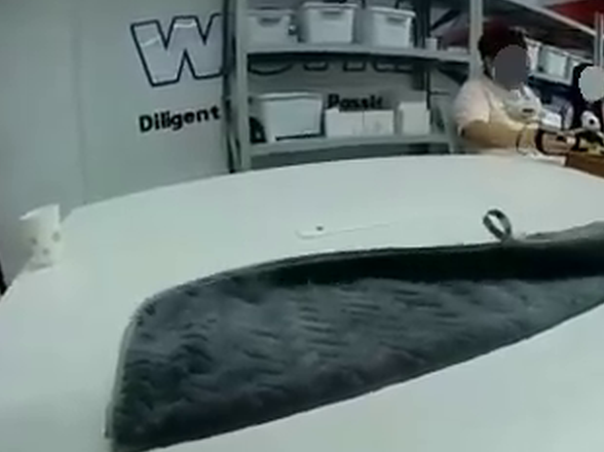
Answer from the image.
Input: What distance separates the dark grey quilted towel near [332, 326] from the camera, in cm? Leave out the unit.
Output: 31.8
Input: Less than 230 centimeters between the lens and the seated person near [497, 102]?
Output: yep
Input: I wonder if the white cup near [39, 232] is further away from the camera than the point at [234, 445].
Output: yep
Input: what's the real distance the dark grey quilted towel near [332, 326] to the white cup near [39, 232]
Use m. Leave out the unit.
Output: 0.506
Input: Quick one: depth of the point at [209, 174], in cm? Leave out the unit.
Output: 274.8
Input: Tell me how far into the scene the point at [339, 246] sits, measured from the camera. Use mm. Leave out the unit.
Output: 517
